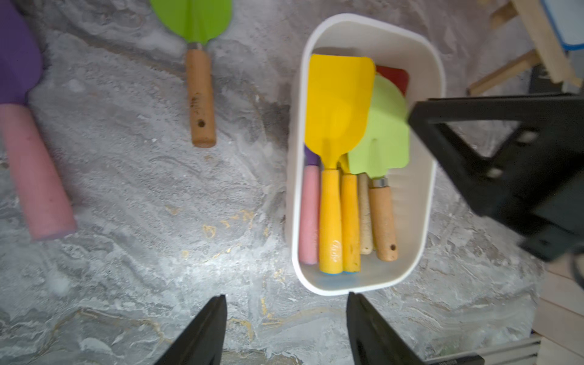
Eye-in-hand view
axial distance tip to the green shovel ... 13.1 cm
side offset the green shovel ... 7.6 cm to the left
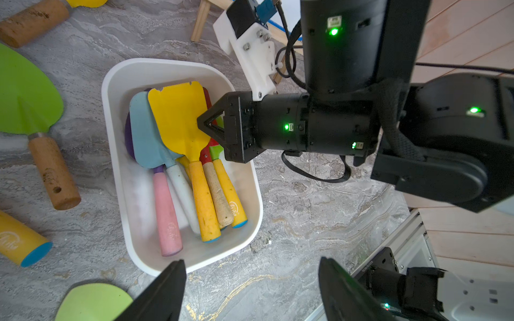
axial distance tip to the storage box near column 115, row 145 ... 11.6 cm
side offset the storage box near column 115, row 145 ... 14.5 cm to the left
